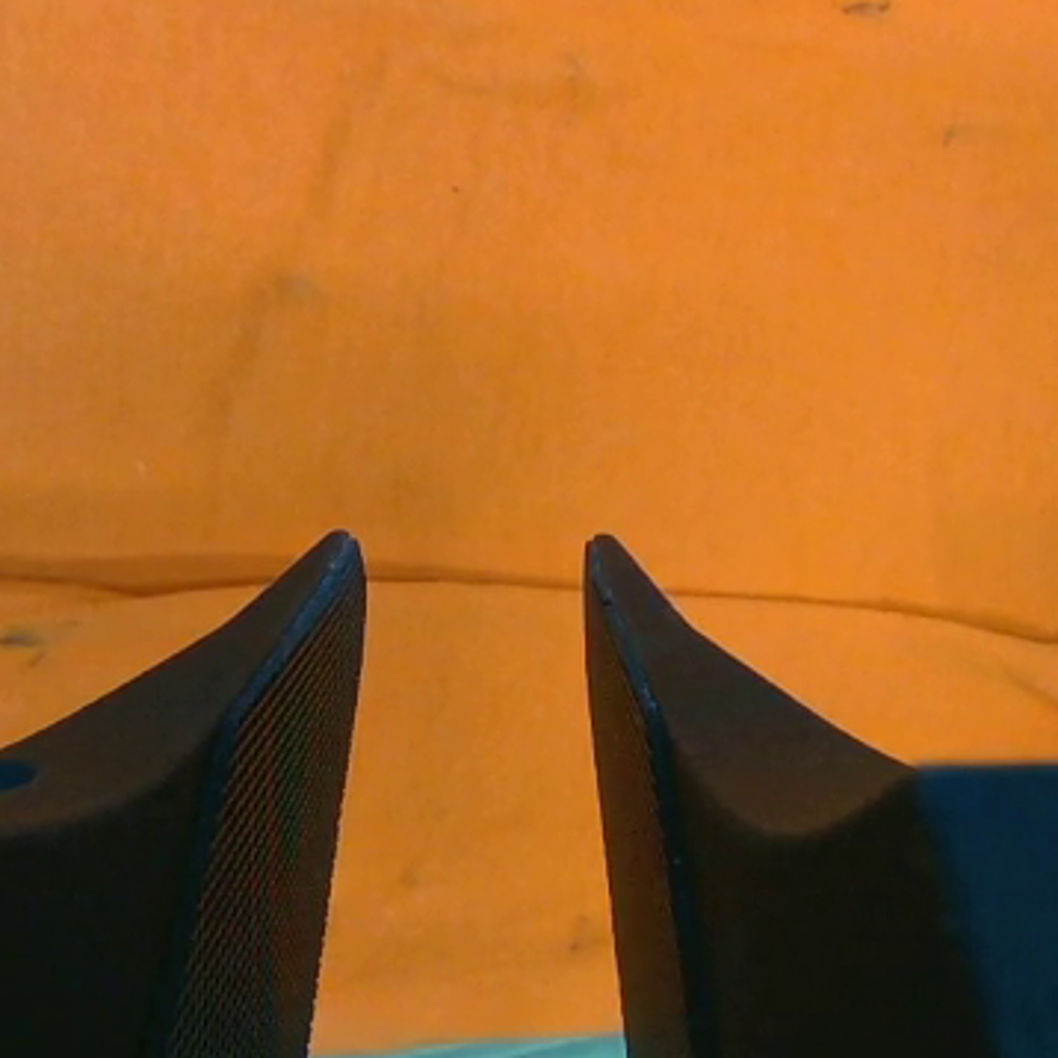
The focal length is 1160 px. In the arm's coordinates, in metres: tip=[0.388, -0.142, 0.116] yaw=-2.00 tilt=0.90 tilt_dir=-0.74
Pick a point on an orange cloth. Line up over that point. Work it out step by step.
Orange cloth: at (834, 146)
Going straight down, the gripper lands at: (319, 490)
Gap right in the picture ≈ 0.125 m
Gap up in the picture ≈ 0.078 m
Picture right, in the arm's axes = (cos(yaw), sin(yaw)) = (cos(-2.00), sin(-2.00)) = (-0.416, -0.909)
Picture up, in the arm's axes = (-sin(yaw), cos(yaw)) = (0.909, -0.416)
Move = gap right * picture right + gap up * picture up = 0.125 * (-0.416, -0.909) + 0.078 * (0.909, -0.416) = (0.019, -0.146) m
Goal = tip + move = (0.388, -0.142) + (0.019, -0.146) = (0.407, -0.288) m
Distance to move = sqrt(0.019^2 + (-0.146)^2) = 0.147 m
Lined up already (within 0.02 m)? 0.147 >= 0.02, so no
